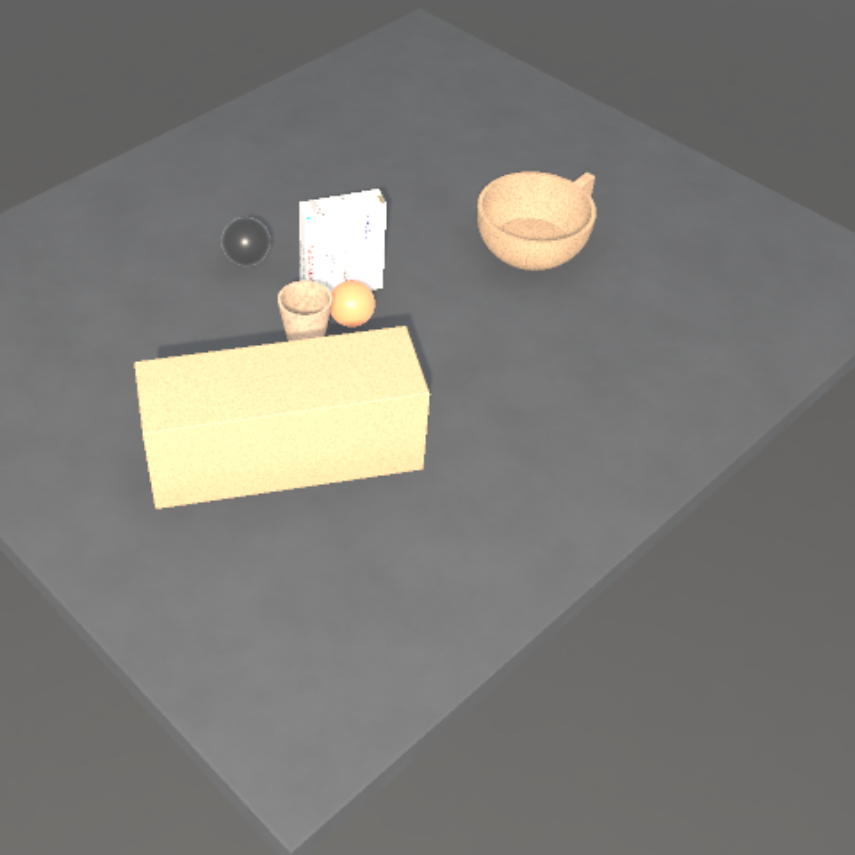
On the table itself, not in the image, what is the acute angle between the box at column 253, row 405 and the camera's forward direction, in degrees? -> 72°
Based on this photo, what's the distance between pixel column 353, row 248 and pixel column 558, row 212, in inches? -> 9.2 inches
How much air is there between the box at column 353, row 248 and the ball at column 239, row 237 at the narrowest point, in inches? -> 1.7 inches
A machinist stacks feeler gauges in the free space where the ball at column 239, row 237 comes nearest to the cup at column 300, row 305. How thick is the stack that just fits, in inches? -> 3.6 inches
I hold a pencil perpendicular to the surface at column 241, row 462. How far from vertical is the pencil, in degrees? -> 90°
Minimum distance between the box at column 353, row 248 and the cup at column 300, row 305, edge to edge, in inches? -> 1.4 inches
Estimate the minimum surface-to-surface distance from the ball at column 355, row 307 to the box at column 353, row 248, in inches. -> 0.6 inches
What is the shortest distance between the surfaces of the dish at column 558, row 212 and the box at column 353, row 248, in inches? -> 4.1 inches
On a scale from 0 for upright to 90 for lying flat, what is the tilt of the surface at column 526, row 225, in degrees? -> 87°
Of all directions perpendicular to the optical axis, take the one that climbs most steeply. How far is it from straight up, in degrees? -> 48°
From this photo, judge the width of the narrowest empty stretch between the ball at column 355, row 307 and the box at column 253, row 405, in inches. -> 3.5 inches
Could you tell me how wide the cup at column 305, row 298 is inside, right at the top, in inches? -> 1.7 inches
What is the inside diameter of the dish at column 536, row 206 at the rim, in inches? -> 4.1 inches
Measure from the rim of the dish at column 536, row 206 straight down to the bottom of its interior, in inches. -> 1.7 inches
